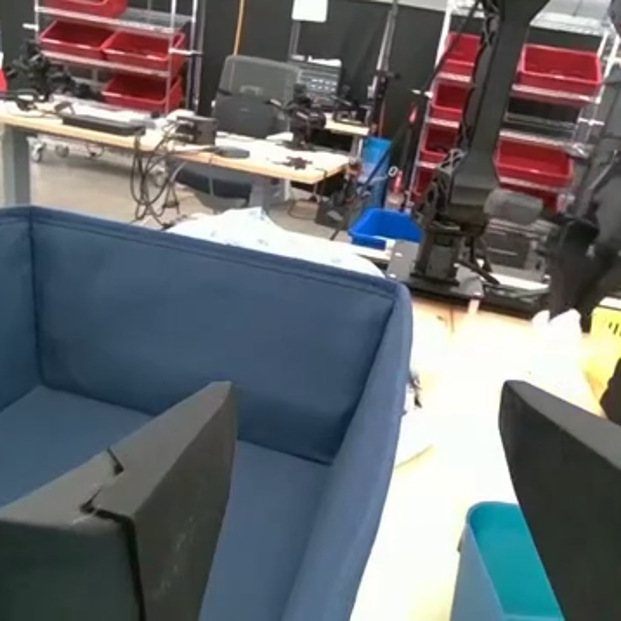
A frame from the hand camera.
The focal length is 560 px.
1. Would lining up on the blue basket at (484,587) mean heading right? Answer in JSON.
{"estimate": true}
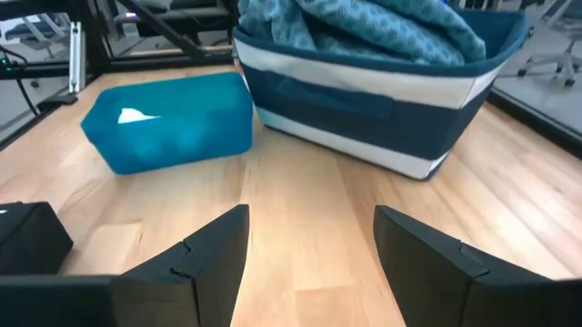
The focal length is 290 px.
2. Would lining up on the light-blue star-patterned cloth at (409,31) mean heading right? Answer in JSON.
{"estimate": true}
